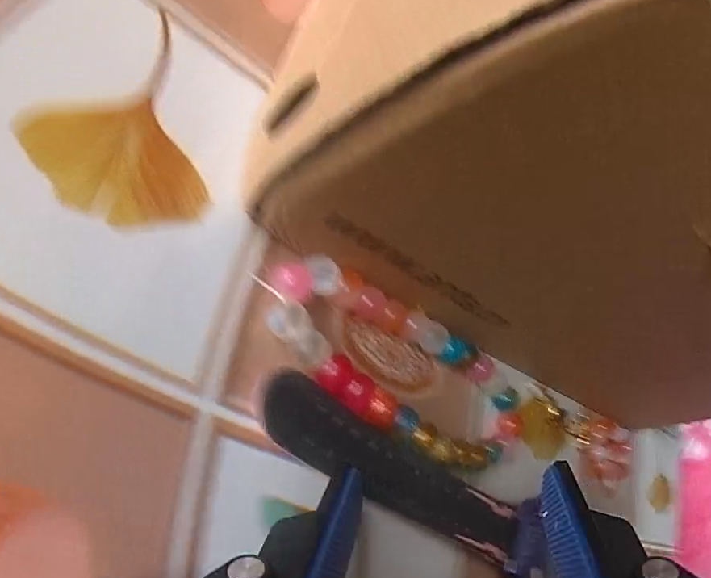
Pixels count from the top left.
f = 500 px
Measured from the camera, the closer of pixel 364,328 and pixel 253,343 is pixel 253,343.
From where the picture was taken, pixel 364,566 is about 5.1 inches away.
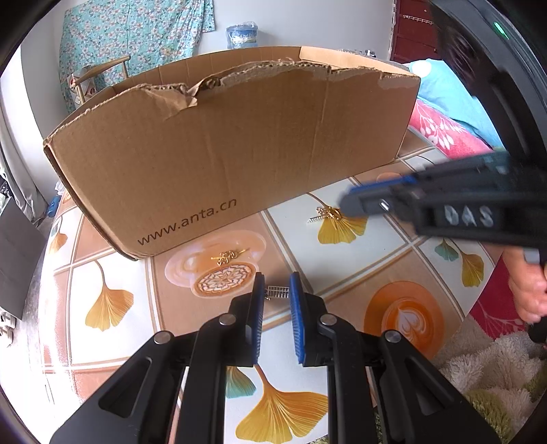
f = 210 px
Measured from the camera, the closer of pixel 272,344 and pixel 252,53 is pixel 272,344.
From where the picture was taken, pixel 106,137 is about 2.6 inches away.
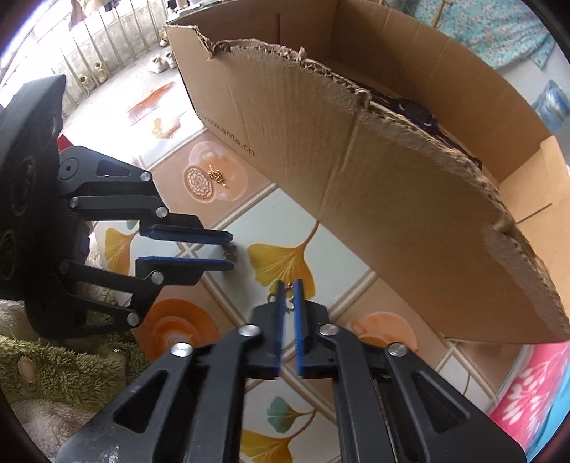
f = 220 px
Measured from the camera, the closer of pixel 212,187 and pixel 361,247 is pixel 361,247.
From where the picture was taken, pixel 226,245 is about 6.4 inches away.
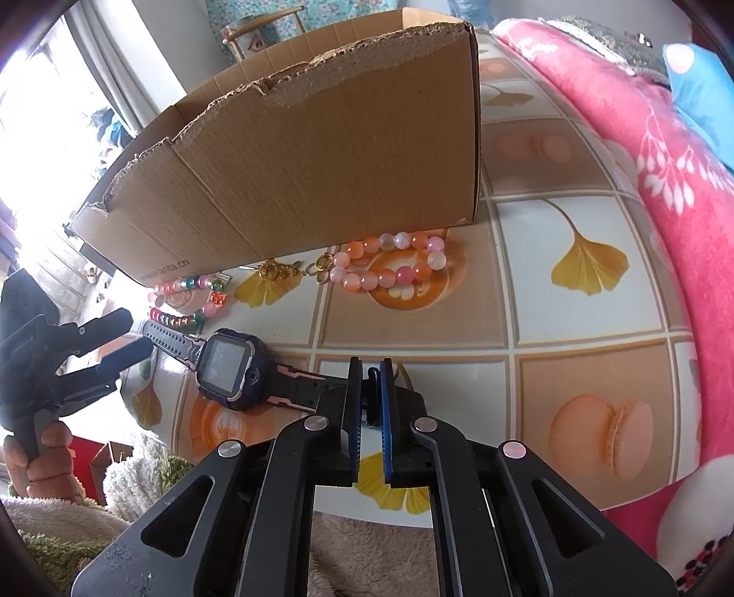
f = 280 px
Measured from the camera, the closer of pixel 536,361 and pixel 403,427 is pixel 403,427.
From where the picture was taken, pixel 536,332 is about 4.4 inches away.
